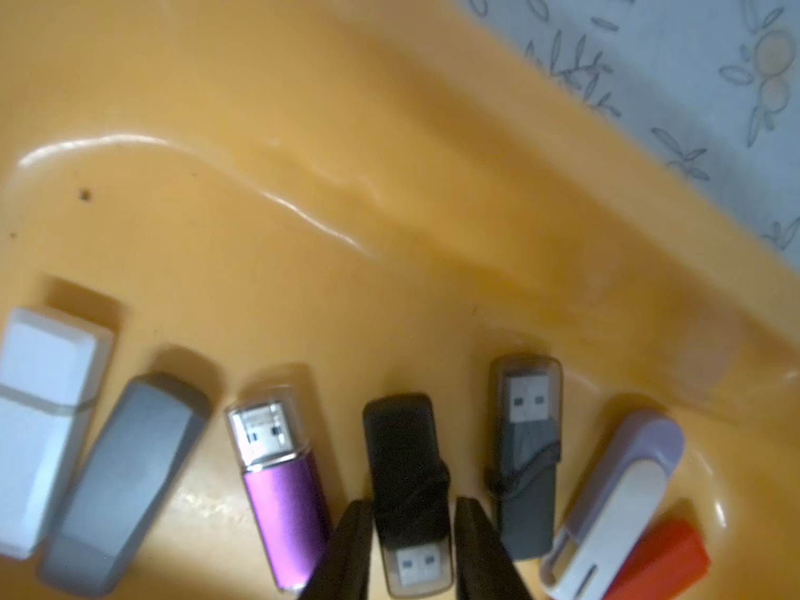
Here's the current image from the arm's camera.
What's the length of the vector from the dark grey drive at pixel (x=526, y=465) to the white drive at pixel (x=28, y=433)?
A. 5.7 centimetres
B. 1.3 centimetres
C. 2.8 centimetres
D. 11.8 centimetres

D. 11.8 centimetres

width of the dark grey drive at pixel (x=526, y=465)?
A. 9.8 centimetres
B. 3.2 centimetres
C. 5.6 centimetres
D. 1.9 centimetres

D. 1.9 centimetres

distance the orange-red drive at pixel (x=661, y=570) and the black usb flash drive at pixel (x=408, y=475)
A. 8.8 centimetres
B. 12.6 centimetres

A. 8.8 centimetres

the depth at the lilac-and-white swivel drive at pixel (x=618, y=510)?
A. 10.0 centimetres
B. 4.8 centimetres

A. 10.0 centimetres

